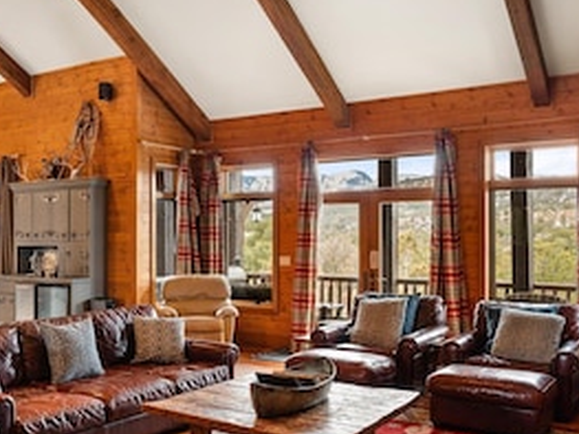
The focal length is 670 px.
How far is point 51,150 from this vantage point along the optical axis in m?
8.46

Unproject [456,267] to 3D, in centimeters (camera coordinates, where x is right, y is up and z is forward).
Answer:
(161, -51, 681)

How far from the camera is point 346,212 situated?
309 inches

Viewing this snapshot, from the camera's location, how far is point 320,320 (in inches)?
311

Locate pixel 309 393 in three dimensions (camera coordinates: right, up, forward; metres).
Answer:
(0.09, -0.91, 3.44)

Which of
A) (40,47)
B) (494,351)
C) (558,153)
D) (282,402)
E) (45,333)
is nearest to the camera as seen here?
(282,402)

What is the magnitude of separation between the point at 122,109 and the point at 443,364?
4.67 meters

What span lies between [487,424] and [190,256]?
4.43m

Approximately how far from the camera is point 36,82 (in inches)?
339

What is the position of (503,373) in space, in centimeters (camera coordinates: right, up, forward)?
(145, -109, 480)

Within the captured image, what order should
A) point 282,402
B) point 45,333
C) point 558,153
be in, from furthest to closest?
point 558,153, point 45,333, point 282,402

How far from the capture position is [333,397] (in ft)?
12.4

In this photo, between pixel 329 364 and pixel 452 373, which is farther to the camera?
pixel 452 373

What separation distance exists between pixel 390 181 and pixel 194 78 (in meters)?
2.53

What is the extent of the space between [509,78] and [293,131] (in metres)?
2.37

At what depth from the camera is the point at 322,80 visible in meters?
7.05

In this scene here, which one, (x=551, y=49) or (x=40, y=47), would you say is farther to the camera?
(x=40, y=47)

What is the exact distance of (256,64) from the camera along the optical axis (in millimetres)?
7305

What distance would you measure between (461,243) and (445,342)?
1630mm

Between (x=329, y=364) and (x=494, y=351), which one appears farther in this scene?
(x=494, y=351)

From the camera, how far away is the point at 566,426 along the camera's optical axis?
16.7 feet

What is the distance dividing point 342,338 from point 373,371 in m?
0.90

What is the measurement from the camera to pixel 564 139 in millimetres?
6564
